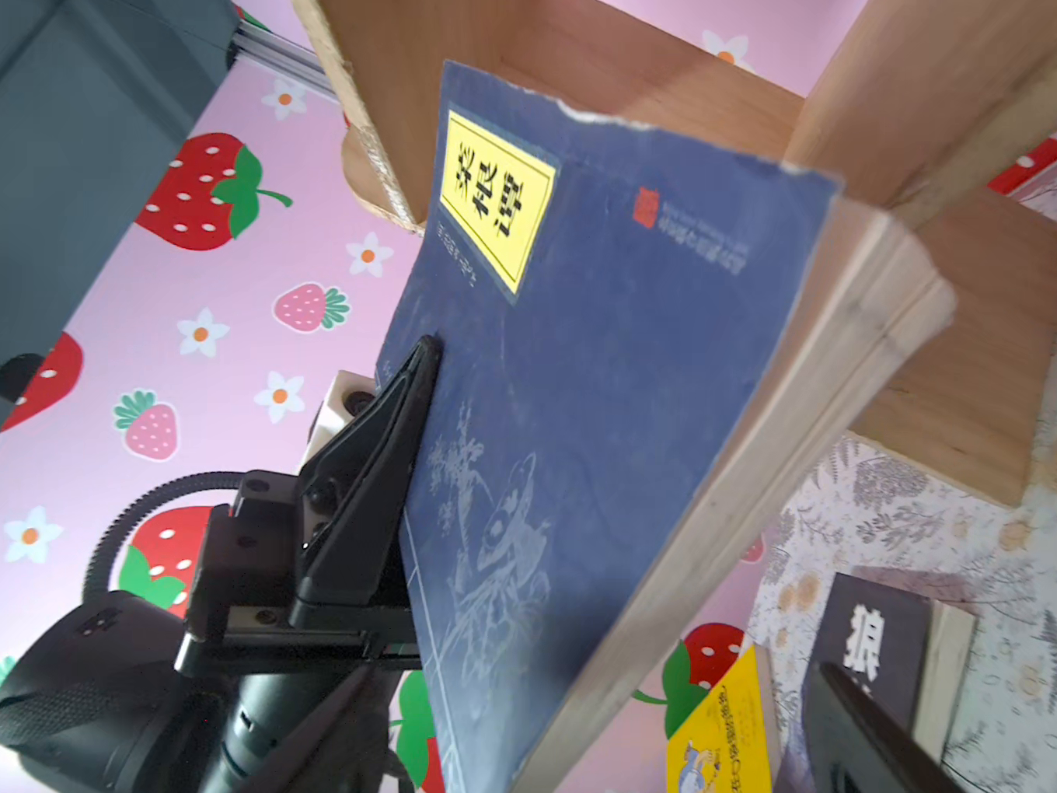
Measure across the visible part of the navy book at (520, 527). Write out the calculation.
Physical size ≈ 13.1 cm
Opposite edges: (444, 780), (642, 127)
Size in pixels = √((642 − 444)² + (780 − 127)²) = 682 px
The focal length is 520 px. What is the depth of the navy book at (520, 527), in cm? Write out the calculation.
Depth = focal length × physical size ÷ size in pixels = 520 × 13.1 ÷ 682 = 10.0 cm
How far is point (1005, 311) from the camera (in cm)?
35.3
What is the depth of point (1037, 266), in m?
0.362
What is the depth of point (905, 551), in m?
0.417
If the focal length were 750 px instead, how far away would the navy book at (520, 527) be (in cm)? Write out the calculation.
Depth = focal length × physical size ÷ size in pixels = 750 × 13.1 ÷ 682 = 14.4 cm
